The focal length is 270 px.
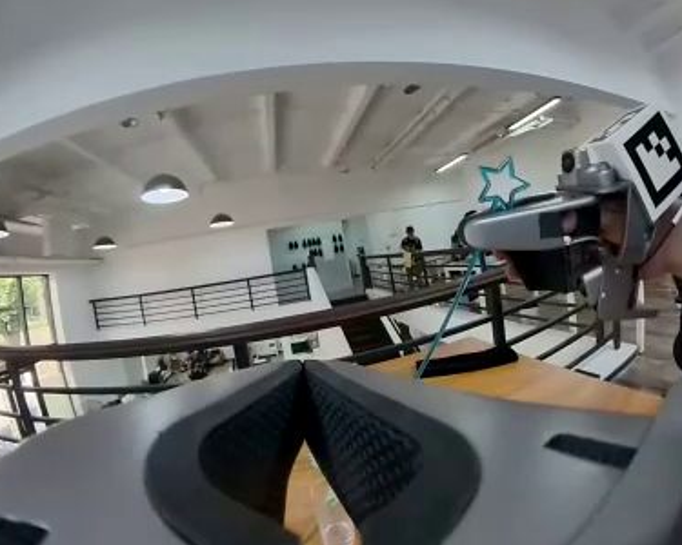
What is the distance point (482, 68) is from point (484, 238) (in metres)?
1.70

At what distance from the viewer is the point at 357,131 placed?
15.818 ft

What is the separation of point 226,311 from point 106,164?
425.9 cm

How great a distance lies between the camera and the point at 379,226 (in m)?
7.02

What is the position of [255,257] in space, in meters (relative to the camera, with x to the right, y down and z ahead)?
(-2.070, -0.348, 6.452)

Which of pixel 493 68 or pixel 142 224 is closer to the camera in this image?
pixel 493 68

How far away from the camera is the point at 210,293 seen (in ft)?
20.43

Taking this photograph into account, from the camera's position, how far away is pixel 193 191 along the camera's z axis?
18.203 ft

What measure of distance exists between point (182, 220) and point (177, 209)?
290 millimetres

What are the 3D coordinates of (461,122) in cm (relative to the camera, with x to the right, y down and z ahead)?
(250.3, -292.8, 485.4)

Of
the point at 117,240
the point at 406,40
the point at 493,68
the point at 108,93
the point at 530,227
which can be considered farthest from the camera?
the point at 117,240

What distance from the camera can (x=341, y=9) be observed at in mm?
1039

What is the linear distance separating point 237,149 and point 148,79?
4152 mm

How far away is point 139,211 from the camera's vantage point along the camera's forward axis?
523.7 cm

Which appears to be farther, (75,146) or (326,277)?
(326,277)

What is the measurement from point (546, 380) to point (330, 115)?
15.405 feet

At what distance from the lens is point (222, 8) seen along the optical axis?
2.987 ft

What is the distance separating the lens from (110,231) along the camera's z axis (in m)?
5.05

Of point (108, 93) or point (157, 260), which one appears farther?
point (157, 260)

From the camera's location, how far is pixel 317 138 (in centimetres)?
498.5

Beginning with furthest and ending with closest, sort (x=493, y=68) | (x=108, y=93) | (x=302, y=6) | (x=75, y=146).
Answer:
(x=75, y=146) > (x=493, y=68) > (x=302, y=6) > (x=108, y=93)

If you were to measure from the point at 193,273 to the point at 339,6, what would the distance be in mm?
6252

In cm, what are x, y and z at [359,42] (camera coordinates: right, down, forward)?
(12.1, -112.1, 107.1)
